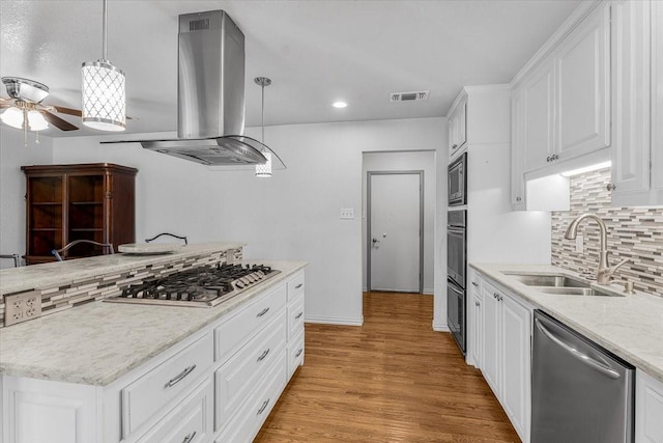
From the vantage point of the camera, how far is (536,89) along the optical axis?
2338 mm

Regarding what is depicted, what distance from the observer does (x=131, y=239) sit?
14.5 ft

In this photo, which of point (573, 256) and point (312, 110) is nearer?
point (573, 256)

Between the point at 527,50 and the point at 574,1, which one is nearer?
the point at 574,1

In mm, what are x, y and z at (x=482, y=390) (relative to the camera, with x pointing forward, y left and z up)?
(2457, -1131, -1267)

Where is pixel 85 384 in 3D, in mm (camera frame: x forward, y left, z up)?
(870, 654, -432)

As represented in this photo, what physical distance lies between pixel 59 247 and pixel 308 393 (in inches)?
163

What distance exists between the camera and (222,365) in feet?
4.86

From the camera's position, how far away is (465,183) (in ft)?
9.51

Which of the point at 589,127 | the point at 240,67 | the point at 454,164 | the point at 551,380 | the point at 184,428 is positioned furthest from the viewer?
the point at 454,164

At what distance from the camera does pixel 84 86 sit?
51.0 inches

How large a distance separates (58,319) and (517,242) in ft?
10.1

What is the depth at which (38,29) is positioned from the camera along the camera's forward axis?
6.60ft

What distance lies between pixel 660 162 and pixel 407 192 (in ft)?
13.5

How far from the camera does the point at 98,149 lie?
4.59m

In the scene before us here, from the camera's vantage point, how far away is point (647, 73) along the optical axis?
4.38 ft

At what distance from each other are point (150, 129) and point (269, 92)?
7.29ft

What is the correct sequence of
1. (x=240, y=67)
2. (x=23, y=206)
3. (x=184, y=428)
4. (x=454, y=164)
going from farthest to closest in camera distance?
(x=23, y=206) → (x=454, y=164) → (x=240, y=67) → (x=184, y=428)

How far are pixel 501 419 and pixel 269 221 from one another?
3.08 metres

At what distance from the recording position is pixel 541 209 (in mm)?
2492

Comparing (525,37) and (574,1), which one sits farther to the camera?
(525,37)

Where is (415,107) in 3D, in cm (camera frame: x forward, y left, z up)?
(346, -89, 120)

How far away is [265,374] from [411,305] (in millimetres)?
3164
